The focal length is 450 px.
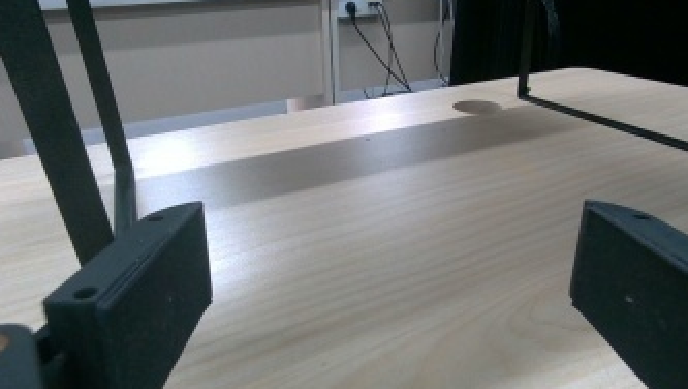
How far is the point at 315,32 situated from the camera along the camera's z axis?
1.400 meters

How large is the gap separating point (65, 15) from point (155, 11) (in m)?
0.211

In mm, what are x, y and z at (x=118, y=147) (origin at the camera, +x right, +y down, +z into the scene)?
(-209, -43, 421)

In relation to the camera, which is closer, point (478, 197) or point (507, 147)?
point (478, 197)

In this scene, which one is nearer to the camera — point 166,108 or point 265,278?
point 265,278

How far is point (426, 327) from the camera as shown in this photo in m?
0.224

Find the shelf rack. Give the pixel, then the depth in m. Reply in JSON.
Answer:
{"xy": [42, 106], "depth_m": 0.175}

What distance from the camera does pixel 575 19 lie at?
3.865 ft

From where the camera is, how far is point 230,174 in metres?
0.414

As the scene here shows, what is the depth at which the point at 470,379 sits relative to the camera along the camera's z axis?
0.634ft

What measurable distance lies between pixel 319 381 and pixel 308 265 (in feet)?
0.296

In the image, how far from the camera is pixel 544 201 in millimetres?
340

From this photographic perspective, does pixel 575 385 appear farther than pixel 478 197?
No

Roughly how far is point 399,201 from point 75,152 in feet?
0.744

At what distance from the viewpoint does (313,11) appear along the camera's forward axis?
4.495 feet

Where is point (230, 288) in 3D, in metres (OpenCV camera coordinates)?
(-0.066, 0.055, 0.265)

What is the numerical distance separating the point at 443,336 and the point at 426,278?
4.7cm

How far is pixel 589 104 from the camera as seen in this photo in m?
0.560
